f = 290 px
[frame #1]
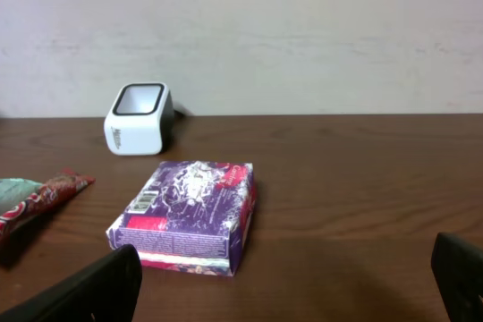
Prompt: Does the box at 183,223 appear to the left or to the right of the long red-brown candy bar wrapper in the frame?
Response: right

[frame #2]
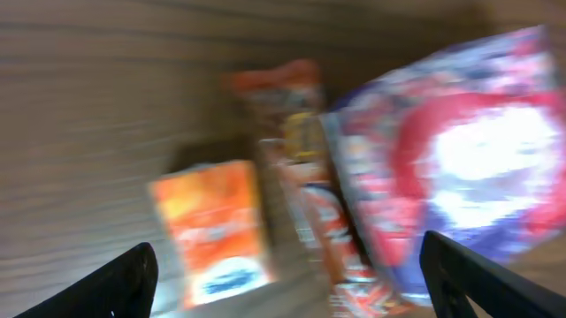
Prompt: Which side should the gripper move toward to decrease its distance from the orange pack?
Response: left

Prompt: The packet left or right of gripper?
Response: right

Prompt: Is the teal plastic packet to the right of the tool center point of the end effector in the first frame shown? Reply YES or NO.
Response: NO

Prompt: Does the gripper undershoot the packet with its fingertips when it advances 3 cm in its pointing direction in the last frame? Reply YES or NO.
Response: YES

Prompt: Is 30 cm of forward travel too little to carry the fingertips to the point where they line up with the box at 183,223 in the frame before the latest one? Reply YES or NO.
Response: NO

